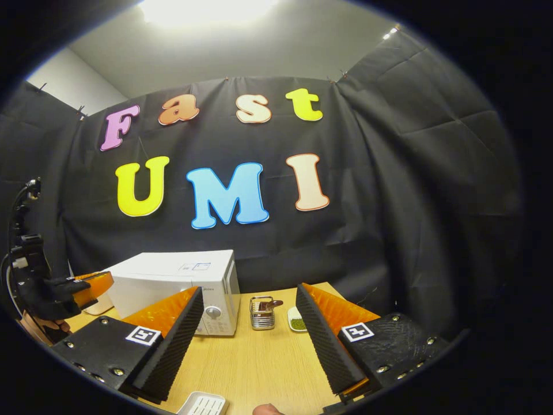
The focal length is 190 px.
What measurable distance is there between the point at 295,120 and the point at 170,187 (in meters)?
0.73

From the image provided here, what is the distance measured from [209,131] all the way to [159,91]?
533mm

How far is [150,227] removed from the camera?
2.290 ft

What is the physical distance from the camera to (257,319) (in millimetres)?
443

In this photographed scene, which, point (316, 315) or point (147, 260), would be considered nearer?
point (316, 315)

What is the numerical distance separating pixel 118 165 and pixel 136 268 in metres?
0.67

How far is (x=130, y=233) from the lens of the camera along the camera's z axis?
0.67m

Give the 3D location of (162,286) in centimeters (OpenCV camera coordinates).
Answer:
(-27.9, 22.7, 35.9)

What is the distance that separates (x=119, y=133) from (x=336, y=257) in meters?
1.38

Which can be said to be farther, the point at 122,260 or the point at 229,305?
the point at 122,260

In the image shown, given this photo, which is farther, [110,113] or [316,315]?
[110,113]

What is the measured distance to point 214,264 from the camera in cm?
50.4

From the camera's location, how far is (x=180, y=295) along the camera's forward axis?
0.11m

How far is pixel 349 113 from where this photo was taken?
87.4 cm

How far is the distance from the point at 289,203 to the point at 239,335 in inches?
24.43

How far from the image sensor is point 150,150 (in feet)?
2.35

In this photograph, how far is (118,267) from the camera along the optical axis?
39.3 cm

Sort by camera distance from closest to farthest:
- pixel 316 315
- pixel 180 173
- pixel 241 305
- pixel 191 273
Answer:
pixel 316 315
pixel 191 273
pixel 241 305
pixel 180 173

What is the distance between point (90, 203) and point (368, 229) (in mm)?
1474

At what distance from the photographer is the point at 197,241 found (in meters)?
0.74

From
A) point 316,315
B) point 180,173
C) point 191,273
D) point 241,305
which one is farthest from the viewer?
point 180,173

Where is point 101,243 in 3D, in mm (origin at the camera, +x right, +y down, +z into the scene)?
(-906, 214, 623)

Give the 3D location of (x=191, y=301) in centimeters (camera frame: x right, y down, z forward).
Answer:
(-5.9, 7.9, 10.8)
